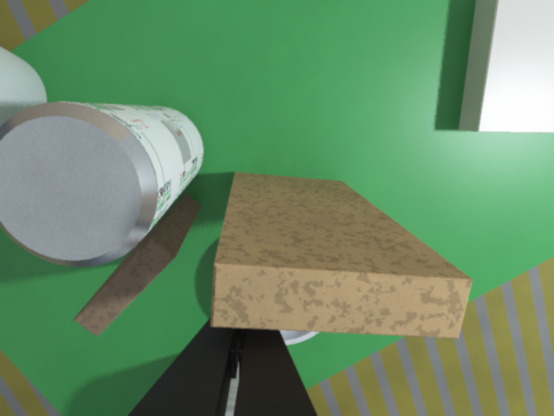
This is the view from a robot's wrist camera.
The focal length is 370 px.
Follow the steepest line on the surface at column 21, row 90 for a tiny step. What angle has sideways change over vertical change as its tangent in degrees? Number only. 8
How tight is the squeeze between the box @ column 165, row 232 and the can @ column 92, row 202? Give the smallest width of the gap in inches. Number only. 0.2
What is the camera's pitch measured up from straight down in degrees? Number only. 15
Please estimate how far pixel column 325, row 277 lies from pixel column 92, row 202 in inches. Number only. 2.9
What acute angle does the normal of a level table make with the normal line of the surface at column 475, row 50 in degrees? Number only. 90
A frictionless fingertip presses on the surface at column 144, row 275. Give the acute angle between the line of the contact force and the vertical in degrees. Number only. 0
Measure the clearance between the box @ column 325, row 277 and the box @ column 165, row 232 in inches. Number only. 0.9
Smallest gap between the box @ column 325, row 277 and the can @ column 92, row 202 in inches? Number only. 0.9
